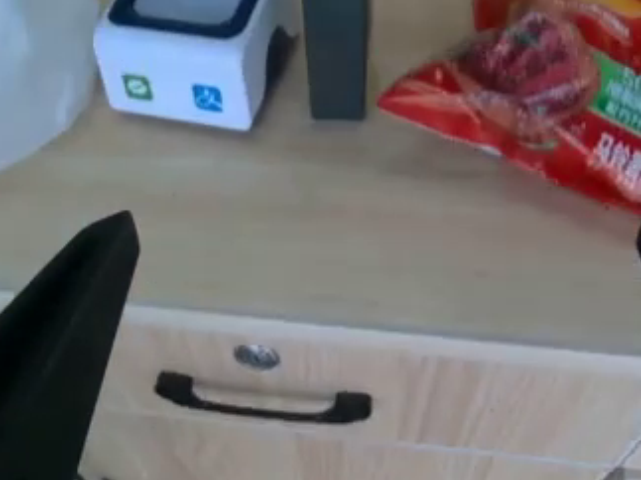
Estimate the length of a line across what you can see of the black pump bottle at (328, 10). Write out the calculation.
Real span ≈ 3.6 cm
Opposite edges: (302, 10), (370, 10)
Apparent span = 370 − 302 = 68 px
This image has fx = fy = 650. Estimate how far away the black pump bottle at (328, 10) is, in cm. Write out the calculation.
Depth = focal length × real span ÷ apparent span = 650 × 3.6 ÷ 68 = 34.4 cm
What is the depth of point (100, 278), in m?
0.106
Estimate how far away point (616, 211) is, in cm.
38.8
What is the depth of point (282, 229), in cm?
37.3
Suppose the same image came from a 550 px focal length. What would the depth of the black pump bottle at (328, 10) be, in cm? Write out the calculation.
Depth = focal length × real span ÷ apparent span = 550 × 3.6 ÷ 68 = 29.1 cm
